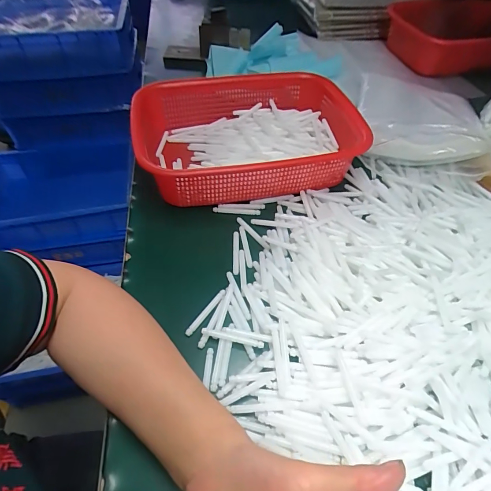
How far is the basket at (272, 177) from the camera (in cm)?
47.2
